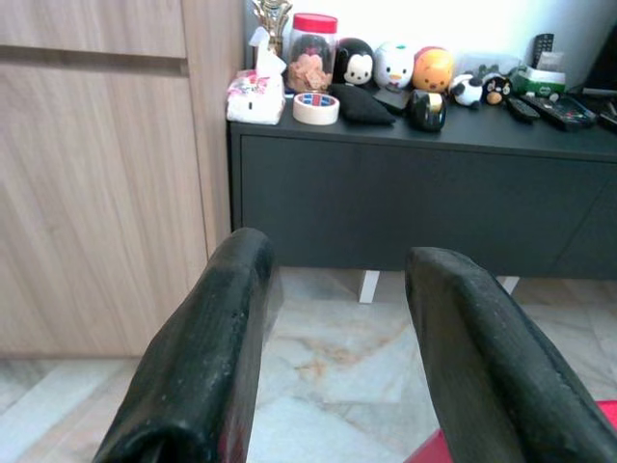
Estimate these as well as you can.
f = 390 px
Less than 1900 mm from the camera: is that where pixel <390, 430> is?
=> yes
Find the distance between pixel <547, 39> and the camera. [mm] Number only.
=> 1029
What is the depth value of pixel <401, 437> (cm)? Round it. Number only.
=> 86
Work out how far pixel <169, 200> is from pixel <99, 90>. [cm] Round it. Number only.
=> 18
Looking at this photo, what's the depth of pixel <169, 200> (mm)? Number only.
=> 607
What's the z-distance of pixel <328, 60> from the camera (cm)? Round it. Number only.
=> 87
